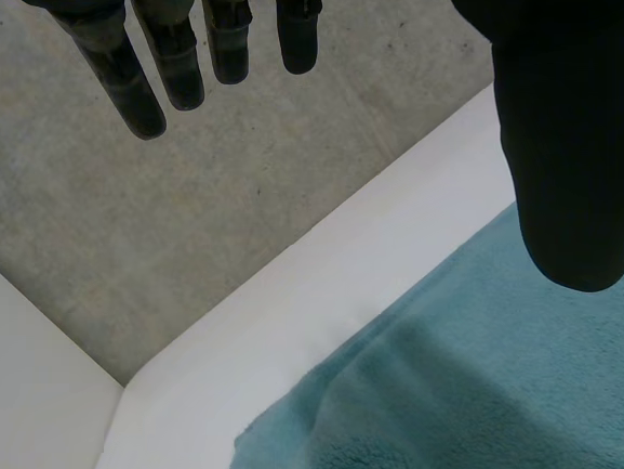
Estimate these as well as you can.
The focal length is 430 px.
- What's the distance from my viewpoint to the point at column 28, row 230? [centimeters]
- 60.0 centimeters.
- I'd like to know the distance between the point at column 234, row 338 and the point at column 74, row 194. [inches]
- They're about 12.5 inches apart.
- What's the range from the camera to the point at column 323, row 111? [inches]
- That's 26.1 inches.
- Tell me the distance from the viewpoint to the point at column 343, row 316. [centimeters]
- Depth: 39.8 centimeters.
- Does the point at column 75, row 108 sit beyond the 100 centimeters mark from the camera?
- no
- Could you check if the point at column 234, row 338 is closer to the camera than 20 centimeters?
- no
